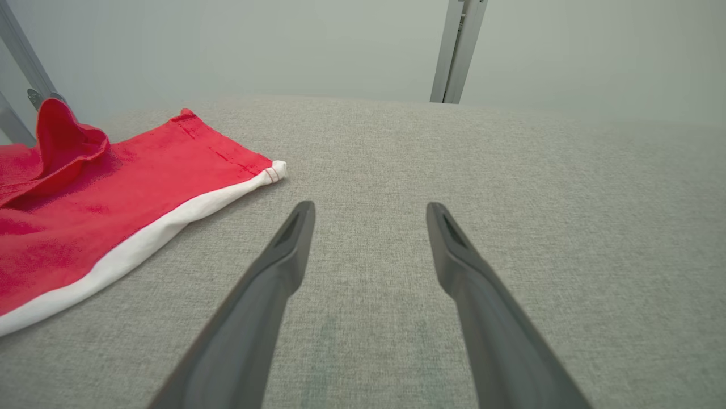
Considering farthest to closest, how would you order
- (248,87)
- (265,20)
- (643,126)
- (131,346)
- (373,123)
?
1. (248,87)
2. (265,20)
3. (643,126)
4. (373,123)
5. (131,346)

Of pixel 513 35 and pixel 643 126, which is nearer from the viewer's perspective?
pixel 643 126

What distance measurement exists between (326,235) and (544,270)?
0.141 meters

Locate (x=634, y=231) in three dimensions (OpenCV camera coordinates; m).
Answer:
(0.204, 0.028, 0.198)

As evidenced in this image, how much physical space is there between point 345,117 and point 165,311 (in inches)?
9.85

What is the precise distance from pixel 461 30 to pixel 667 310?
0.618 metres

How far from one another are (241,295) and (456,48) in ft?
2.323

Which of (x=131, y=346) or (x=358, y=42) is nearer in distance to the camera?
(x=131, y=346)

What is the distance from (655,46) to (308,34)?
796 mm

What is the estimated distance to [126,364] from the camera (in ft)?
0.423

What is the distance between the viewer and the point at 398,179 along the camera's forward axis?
232 millimetres

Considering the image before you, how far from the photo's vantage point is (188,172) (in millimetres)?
229

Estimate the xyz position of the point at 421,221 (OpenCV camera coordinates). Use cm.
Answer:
(4.3, 1.9, 19.9)

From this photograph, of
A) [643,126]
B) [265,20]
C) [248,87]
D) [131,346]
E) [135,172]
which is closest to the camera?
[131,346]

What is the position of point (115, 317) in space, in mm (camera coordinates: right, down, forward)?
(-134, 67, 144)

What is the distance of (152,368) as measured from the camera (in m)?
0.128

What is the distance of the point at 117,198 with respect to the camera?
205 mm

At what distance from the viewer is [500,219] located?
0.662ft

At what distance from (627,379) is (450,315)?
3.62 inches

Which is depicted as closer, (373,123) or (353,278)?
(353,278)

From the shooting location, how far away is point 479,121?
0.333 m

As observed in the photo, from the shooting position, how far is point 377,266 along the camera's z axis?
171 mm

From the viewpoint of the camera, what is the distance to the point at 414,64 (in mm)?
640
